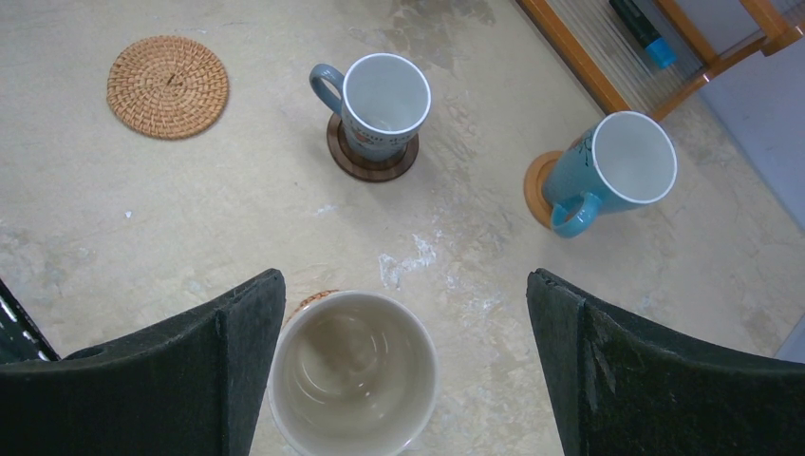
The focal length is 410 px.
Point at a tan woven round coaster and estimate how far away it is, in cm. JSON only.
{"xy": [169, 83], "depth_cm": 36.5}
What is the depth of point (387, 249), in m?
0.386
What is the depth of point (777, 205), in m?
0.517
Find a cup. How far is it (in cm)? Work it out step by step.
Position in the image: (381, 104)
Endpoints: (355, 62), (407, 142)
Size in the image = √((407 - 355)² + (142 - 62)²) = 95 px
Physical size ≈ 7.2 cm
Depth = focal length × physical size / size in the image = 410 × 7.2 / 95 = 31.1 cm
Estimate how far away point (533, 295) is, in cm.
14.3
